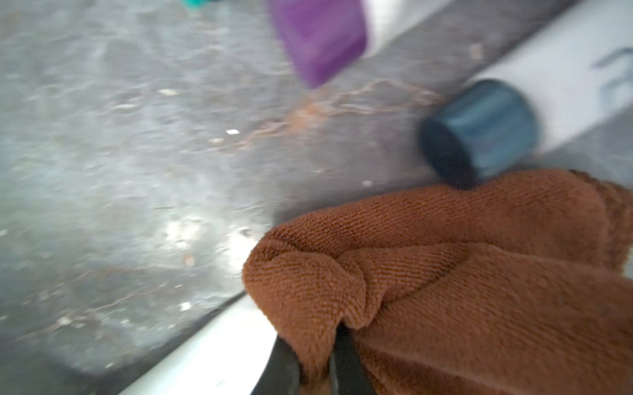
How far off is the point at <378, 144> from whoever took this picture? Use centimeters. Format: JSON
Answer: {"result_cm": 8.9}
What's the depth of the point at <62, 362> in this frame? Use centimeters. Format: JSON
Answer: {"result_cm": 11.7}
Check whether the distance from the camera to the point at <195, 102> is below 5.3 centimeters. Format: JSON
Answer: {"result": false}
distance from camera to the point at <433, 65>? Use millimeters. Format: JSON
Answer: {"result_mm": 82}
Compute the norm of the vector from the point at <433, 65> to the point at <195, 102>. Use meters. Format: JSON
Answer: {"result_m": 0.091}
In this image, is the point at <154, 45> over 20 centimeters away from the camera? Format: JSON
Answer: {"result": false}
